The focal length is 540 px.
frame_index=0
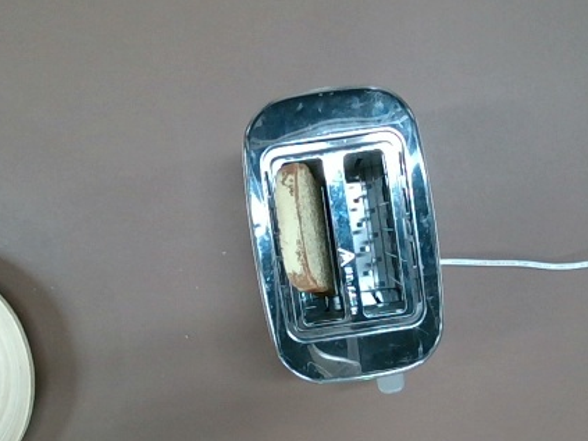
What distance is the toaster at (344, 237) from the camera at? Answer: Around 44.8 centimetres.
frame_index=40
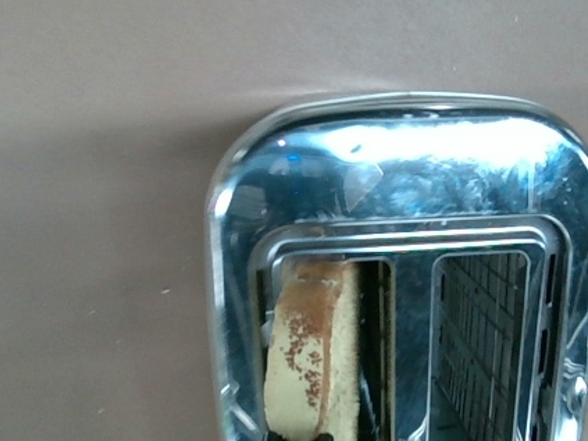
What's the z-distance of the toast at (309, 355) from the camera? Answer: Around 15.4 centimetres.
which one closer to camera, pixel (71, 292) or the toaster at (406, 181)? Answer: The toaster at (406, 181).
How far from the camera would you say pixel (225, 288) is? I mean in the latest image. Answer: Around 19.2 centimetres.
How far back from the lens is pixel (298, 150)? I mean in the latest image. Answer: Around 17.9 centimetres.
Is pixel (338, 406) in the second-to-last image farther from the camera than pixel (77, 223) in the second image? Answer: Yes.
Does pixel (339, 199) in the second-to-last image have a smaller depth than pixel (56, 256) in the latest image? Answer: No.
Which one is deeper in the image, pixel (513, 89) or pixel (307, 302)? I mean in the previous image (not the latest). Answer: Pixel (513, 89).
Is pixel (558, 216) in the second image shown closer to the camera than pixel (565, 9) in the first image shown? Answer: Yes.
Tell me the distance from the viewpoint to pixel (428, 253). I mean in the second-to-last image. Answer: Around 44.8 centimetres.
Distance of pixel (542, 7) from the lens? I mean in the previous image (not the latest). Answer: Around 61.2 centimetres.
